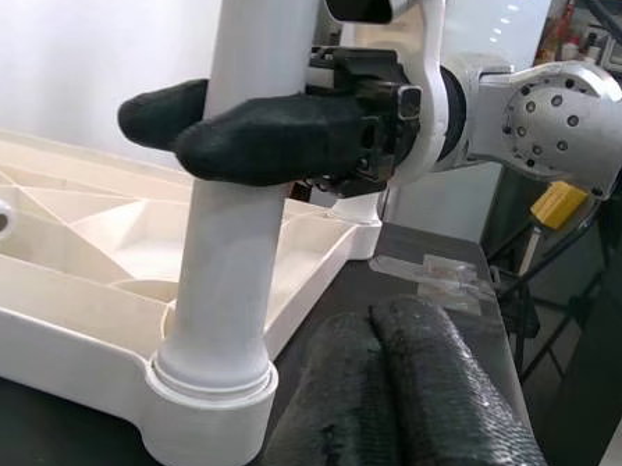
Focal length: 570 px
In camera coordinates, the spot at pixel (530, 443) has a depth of 62 millimetres.
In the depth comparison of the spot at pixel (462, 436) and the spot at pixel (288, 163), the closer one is the spot at pixel (462, 436).
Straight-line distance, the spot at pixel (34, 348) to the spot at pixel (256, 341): 101 millimetres.
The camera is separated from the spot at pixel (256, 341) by 235 millimetres.
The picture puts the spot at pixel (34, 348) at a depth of 252 millimetres.
